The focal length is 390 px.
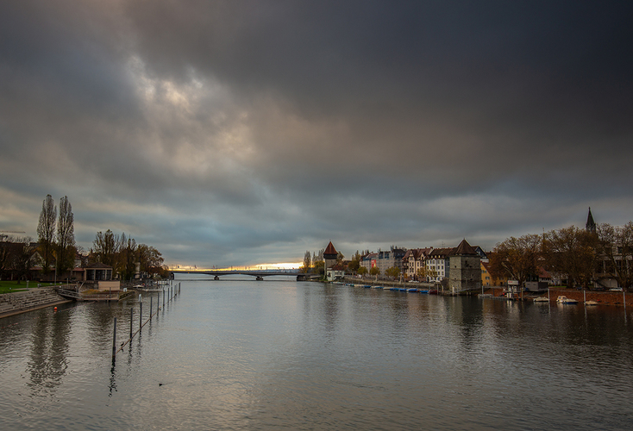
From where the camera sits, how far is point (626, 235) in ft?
256

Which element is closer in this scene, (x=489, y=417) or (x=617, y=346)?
(x=489, y=417)

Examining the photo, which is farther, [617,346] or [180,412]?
[617,346]

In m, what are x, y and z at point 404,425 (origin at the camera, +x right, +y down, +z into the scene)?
(4.33, 10.29, 18.98)

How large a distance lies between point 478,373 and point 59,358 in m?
31.8

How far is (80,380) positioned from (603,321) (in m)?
63.0

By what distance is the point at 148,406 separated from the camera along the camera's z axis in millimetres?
20938

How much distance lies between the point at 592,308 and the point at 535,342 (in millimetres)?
45973

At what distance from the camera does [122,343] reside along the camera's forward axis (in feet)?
120

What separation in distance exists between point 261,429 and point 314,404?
4.14m

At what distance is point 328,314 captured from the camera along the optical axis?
6669cm

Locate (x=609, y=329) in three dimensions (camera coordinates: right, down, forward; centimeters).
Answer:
(3611, 1409, 4778)

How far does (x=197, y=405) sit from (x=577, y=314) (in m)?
67.0

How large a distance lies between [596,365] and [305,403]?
24177 mm

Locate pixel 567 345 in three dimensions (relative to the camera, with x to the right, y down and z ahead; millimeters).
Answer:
(24959, 12930, 38594)

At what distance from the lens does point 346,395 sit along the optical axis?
23234 mm

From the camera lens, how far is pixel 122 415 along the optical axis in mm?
19531

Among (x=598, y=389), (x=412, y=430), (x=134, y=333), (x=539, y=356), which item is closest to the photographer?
(x=412, y=430)

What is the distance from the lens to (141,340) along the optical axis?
129ft

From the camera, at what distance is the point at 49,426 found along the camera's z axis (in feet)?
59.4

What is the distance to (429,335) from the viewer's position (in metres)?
44.5

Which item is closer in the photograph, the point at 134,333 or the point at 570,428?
the point at 570,428

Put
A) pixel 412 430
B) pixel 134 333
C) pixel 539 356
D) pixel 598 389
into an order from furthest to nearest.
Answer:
pixel 134 333 > pixel 539 356 > pixel 598 389 > pixel 412 430
